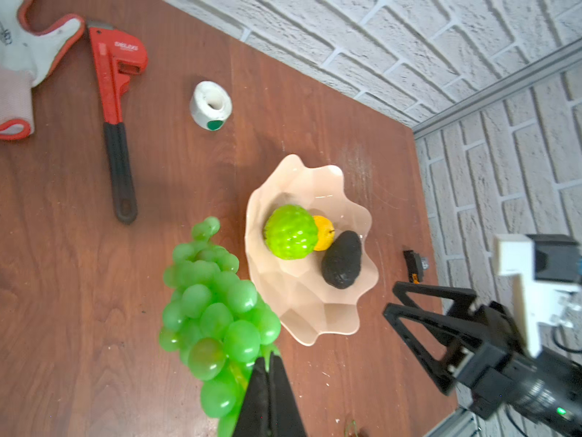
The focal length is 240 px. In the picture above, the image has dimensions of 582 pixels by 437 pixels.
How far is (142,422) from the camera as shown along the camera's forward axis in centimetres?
23.9

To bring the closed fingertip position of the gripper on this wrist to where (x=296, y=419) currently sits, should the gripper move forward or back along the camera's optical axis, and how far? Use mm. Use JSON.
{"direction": "back", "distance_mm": 29}

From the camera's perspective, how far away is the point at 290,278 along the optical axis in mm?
384

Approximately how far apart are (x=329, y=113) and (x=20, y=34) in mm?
472

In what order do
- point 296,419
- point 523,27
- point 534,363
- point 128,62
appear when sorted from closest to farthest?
point 296,419, point 534,363, point 128,62, point 523,27

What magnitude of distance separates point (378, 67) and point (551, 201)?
0.459 meters

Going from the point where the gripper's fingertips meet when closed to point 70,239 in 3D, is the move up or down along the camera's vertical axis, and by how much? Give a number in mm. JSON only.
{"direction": "up", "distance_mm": 34}

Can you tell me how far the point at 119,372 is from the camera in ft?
0.771

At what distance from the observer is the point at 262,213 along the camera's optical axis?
34.8 centimetres

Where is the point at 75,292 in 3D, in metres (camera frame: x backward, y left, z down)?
(-0.225, 0.216, 0.069)

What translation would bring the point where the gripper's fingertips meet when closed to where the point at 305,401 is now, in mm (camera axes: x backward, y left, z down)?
(-276, -30, 206)

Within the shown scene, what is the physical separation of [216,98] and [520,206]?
70.5cm

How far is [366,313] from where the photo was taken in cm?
49.4

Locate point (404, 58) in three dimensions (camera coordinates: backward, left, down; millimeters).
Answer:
(-544, -232, -310)

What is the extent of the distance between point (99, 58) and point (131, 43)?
1.68 inches

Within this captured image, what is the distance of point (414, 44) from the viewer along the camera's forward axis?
518mm

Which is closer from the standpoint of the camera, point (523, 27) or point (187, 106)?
point (187, 106)

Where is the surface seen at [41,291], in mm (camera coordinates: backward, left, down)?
(-210, 237, 65)

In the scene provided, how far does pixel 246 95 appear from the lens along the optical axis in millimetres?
412

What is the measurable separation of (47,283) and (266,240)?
244 millimetres

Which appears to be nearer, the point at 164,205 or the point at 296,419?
the point at 296,419

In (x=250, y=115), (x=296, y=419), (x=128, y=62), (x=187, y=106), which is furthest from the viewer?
(x=250, y=115)

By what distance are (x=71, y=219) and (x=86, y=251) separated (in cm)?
3.4

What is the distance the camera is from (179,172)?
1.032 ft

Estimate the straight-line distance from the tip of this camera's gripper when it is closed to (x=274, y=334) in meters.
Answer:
0.030

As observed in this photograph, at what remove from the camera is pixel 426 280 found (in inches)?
25.96

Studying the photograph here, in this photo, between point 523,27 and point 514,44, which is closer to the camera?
point 523,27
